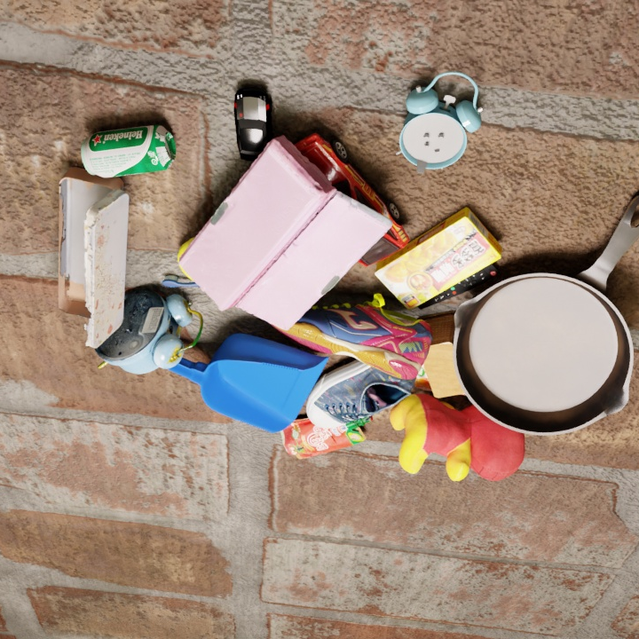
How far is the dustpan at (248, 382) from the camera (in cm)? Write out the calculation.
Edges: (180, 360), (305, 401)
Real size parallel to the image plane ≈ 19.4 cm
Size in pixels = √((305 - 180)² + (401 - 360)²) = 132 px
Focal length ≈ 810 px
Depth = focal length × real size / size in pixels = 810 × 19.4 / 132 = 119.0 cm
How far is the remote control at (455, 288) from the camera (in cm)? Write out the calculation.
Edges: (419, 308), (497, 268)
Real size parallel to the image plane ≈ 11.7 cm
Size in pixels = √((497 - 419)² + (308 - 268)²) = 88 px
Depth = focal length × real size / size in pixels = 810 × 11.7 / 88 = 107.7 cm
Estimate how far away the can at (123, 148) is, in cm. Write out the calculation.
Edges: (81, 157), (176, 145)
Real size parallel to the image plane ≈ 11.2 cm
Size in pixels = √((176 - 81)² + (157 - 145)²) = 96 px
Depth = focal length × real size / size in pixels = 810 × 11.2 / 96 = 94.5 cm
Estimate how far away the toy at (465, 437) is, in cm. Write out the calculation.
Edges: (390, 422), (525, 444)
Real size parallel to the image plane ≈ 20.5 cm
Size in pixels = √((525 - 390)² + (444 - 422)²) = 137 px
Depth = focal length × real size / size in pixels = 810 × 20.5 / 137 = 121.2 cm
